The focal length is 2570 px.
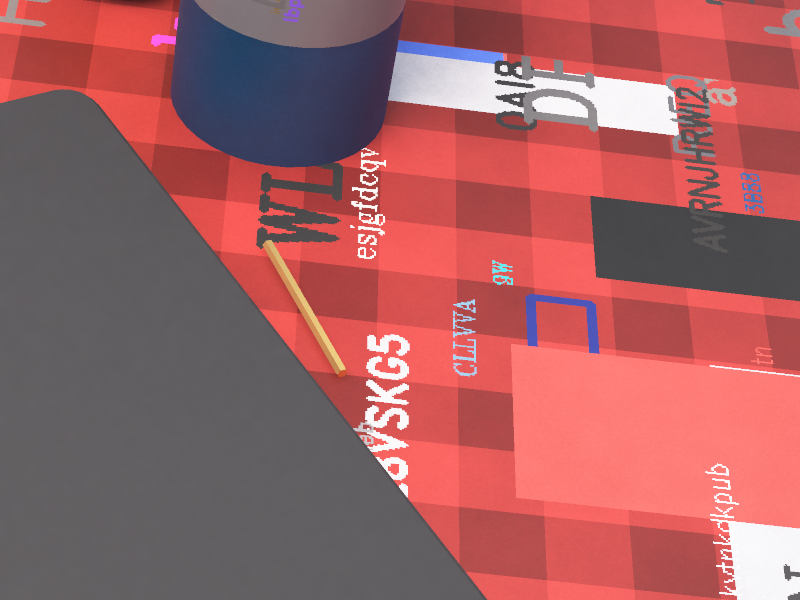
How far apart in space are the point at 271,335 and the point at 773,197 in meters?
0.166

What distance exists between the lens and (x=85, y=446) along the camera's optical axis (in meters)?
0.587

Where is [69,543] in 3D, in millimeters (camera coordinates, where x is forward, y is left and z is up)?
(564, 72, -53)

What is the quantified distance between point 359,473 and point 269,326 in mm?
52

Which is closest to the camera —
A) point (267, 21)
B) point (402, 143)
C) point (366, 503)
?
point (366, 503)

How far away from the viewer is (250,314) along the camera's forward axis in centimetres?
62.9

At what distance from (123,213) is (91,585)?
0.125 meters

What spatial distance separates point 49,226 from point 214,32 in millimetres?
71

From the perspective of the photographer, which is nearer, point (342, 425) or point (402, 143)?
point (342, 425)

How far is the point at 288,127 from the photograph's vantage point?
2.241 feet

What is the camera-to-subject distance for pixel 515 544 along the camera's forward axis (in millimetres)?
600

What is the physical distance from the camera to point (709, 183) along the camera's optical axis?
0.714 meters

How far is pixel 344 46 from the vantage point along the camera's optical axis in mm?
670

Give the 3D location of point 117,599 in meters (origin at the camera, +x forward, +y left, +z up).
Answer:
(0.554, 0.061, -0.065)

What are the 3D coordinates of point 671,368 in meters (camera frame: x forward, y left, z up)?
(0.654, -0.069, -0.017)

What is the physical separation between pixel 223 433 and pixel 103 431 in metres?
0.028

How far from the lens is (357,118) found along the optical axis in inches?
27.23

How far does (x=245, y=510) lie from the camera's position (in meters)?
0.580

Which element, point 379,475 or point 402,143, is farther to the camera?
point 402,143

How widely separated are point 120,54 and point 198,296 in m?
0.115

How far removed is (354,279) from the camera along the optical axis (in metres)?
0.662

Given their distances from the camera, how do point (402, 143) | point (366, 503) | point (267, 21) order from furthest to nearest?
point (402, 143) > point (267, 21) > point (366, 503)

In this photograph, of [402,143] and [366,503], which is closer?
[366,503]
